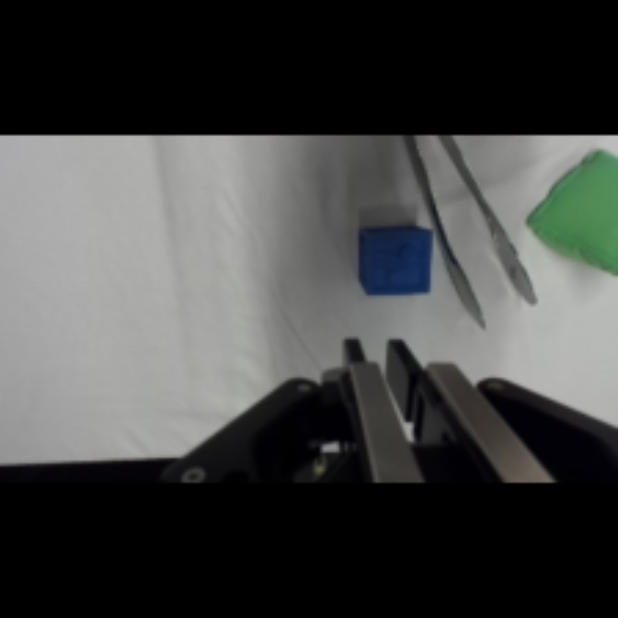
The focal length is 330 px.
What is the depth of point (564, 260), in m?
0.340
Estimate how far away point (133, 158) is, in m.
0.316
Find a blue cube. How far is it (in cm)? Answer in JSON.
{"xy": [393, 260], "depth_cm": 29.4}
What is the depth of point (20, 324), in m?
0.366
